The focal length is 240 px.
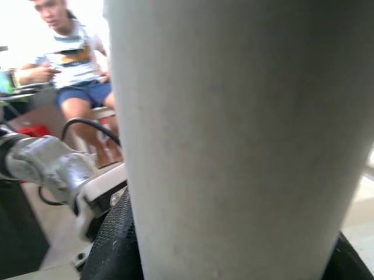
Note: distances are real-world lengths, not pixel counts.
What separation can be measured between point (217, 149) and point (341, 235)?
50 mm

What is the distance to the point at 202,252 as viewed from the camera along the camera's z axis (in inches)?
2.20

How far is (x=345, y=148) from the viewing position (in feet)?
0.150

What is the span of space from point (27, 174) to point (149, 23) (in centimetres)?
30.4

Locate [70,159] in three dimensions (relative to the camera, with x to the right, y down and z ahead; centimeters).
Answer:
(-13.8, 2.8, 27.8)

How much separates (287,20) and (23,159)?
31.5 cm

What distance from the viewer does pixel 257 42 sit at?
38mm

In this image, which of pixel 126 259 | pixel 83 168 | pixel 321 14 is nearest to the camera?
pixel 321 14

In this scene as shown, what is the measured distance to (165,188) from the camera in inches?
2.08

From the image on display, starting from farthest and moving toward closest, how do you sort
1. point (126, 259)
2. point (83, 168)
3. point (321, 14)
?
point (83, 168) → point (126, 259) → point (321, 14)

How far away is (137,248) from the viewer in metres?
0.064

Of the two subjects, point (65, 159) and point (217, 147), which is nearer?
point (217, 147)

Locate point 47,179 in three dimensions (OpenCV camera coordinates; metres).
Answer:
(-0.159, 0.050, 0.267)

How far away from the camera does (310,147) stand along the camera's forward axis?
0.044m

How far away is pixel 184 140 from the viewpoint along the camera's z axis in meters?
0.047

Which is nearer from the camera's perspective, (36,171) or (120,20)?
(120,20)

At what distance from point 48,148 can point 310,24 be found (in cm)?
31.1

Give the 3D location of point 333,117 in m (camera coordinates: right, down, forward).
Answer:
(0.026, -0.003, 0.042)

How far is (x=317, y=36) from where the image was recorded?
3.7cm

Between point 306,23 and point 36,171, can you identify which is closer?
point 306,23

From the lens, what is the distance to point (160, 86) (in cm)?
4.5
